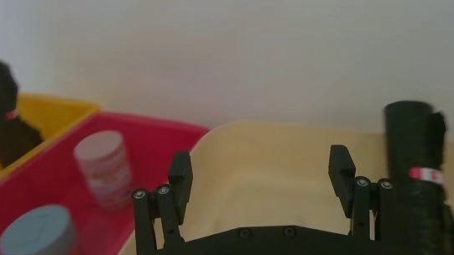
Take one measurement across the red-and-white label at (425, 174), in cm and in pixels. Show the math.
Real size ≈ 2.7 cm
Edges: (410, 171), (443, 178)
Apparent size = √((443 - 410)² + (178 - 171)²) = 34 px
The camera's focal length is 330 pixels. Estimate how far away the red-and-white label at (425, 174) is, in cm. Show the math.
Distance = focal length × real size / apparent size = 330 × 2.7 / 34 = 26.2 cm
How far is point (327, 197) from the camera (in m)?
0.379
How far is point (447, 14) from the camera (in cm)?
33.4
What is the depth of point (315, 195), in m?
0.383
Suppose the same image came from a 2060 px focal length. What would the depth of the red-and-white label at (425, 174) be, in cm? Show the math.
Distance = focal length × real size / apparent size = 2060 × 2.7 / 34 = 163.6 cm
